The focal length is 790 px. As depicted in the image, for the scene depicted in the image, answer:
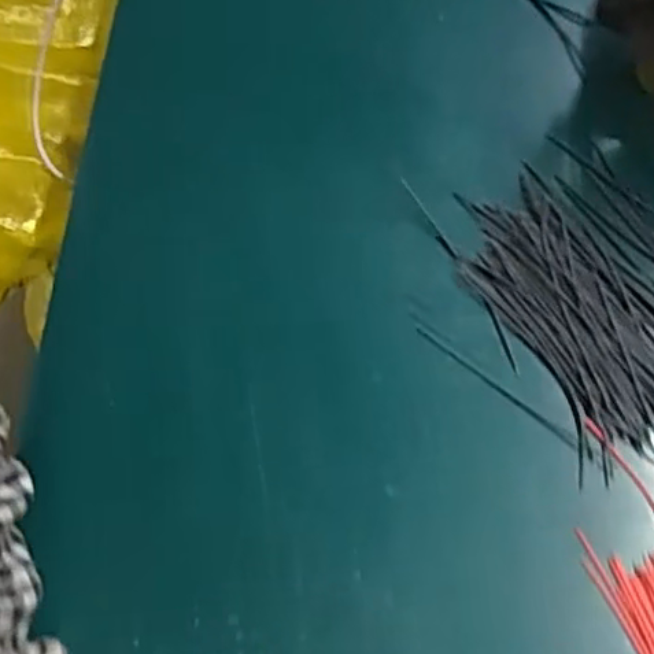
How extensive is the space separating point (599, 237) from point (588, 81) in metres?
0.106

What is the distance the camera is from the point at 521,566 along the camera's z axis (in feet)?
1.078

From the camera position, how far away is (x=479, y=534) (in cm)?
33.8

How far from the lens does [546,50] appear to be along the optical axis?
1.530 ft

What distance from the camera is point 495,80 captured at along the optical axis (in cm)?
46.1

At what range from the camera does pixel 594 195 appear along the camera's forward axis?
1.364 ft

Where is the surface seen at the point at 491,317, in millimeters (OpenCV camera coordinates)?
(81, -3, 387)

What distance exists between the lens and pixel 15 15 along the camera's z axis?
0.707m

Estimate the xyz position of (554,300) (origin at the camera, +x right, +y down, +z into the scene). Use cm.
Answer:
(11.1, -1.1, 38.2)

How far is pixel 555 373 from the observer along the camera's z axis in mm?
369

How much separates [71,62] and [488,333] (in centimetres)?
50.0

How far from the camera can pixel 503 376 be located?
0.371m

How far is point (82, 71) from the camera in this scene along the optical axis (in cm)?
73.3

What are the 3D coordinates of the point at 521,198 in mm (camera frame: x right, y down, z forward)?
(102, -64, 416)
